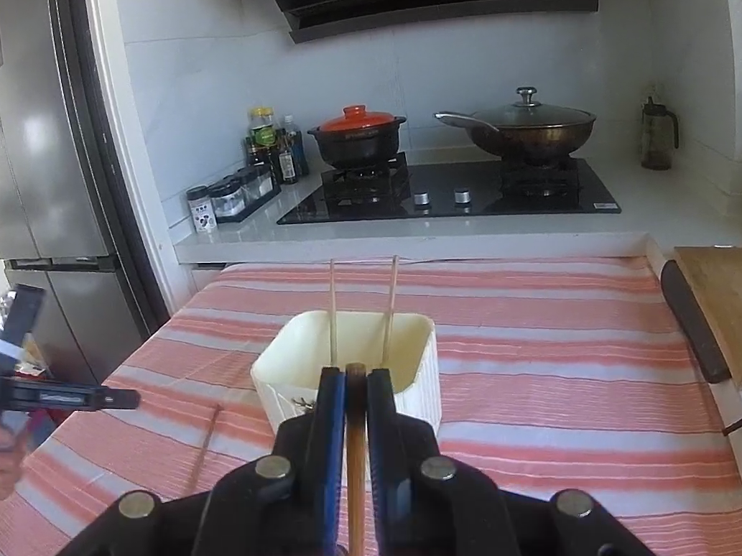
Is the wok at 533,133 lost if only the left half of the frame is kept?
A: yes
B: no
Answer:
A
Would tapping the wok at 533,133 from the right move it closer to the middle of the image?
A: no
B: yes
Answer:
B
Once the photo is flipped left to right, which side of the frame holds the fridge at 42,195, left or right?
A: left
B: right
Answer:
B
